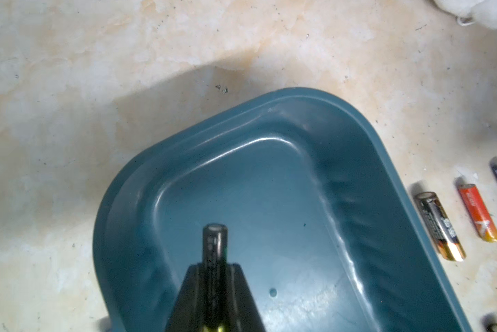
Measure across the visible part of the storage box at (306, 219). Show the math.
Actual size ≈ 17.2 cm
Opposite edges: (96, 219), (420, 219)
Size in pixels = 420 - 96 = 324 px
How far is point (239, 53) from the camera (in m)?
0.199
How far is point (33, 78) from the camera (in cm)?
19.0
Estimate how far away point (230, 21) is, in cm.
20.2
